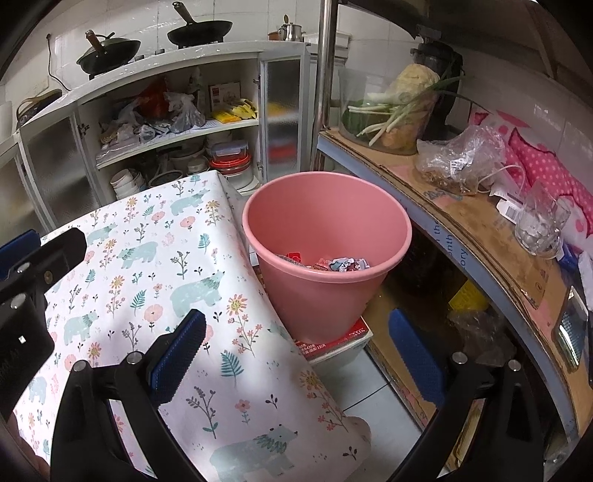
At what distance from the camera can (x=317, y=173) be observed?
0.37m

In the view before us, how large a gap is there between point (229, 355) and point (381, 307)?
1.791 feet

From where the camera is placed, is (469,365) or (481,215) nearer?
(469,365)

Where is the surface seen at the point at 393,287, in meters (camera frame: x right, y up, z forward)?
(0.300, -0.137, 0.664)

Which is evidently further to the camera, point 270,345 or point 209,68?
point 209,68

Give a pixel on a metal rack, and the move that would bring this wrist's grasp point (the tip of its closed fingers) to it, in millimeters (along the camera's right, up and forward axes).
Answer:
(463, 223), offset (222, 65, 118)

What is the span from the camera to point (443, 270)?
0.59 meters

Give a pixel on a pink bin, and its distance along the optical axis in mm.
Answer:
[326,237], 422 mm

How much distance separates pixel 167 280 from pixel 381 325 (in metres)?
0.55

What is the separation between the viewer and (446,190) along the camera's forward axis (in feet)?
0.99

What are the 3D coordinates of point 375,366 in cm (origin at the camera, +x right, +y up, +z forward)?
(23.2, -36.4, 58.6)

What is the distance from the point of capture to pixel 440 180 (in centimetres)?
29.9

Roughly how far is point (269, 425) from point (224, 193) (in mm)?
324

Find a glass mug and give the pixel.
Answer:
(541, 223)

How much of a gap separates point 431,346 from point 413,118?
42.9 centimetres

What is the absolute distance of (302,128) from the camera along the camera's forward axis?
573 millimetres

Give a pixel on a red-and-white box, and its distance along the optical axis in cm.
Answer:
(334, 343), 40.6 cm

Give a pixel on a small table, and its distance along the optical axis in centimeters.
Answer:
(148, 260), 24.0 centimeters

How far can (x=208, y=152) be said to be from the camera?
118.8cm

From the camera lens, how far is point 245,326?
18.1 centimetres

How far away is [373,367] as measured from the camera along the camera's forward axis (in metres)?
0.58

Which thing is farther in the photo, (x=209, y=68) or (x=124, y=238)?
(x=209, y=68)
